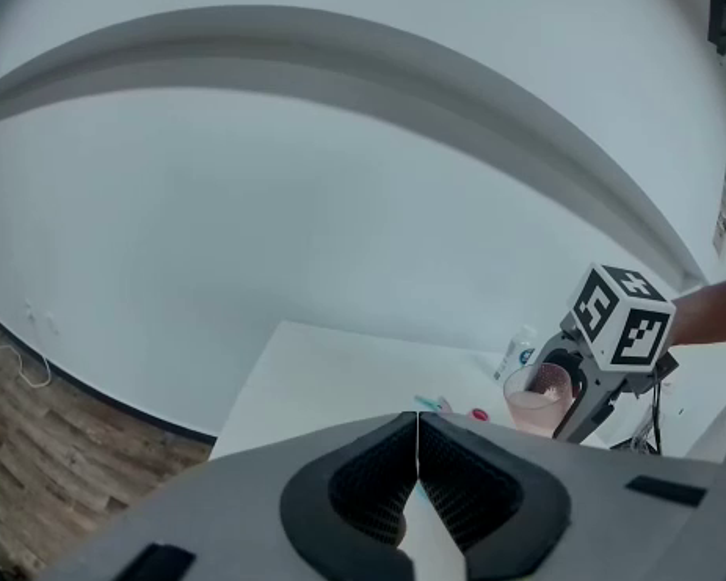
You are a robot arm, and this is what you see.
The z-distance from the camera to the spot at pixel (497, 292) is six hundred seventy-eight millimetres.
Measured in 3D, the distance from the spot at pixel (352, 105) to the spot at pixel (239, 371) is eight hundred fifty-six millimetres.
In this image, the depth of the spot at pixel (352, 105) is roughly five hundred twenty-nine millimetres.
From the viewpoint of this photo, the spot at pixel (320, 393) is four hundred thirty-four millimetres away.
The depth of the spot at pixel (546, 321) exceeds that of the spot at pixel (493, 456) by six hundred fifty-two millimetres.
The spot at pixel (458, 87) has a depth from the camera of four hundred seventy-two millimetres.
